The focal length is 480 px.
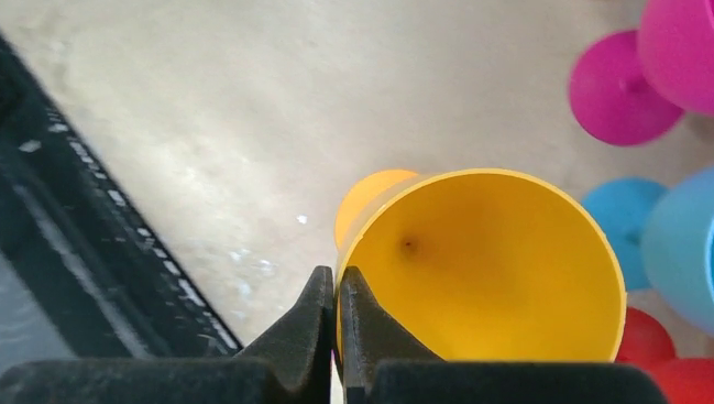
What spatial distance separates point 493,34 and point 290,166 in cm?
16.7

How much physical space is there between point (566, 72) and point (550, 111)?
28mm

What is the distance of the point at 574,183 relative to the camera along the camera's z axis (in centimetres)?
32.5

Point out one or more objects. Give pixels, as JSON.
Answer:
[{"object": "yellow wine glass", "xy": [483, 268]}]

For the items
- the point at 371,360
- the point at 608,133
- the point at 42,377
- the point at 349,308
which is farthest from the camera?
the point at 608,133

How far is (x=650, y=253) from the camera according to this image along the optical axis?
0.209 metres

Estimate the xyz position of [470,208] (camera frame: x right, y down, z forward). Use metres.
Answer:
(0.039, 0.002, 0.167)

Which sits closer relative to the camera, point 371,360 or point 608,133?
point 371,360

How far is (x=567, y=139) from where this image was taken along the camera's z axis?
0.326 m

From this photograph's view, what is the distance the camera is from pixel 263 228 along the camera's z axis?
0.353 metres

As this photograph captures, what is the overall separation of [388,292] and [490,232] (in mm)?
51

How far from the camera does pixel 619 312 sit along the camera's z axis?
0.134m

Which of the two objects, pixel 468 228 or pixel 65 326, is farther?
pixel 65 326

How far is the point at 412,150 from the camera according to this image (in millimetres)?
339

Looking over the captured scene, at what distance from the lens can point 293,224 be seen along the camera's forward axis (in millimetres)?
350

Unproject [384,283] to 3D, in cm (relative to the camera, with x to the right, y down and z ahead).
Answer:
(1.1, 3.5, 20.1)

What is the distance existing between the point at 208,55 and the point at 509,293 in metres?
0.287

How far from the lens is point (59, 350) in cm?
36.6
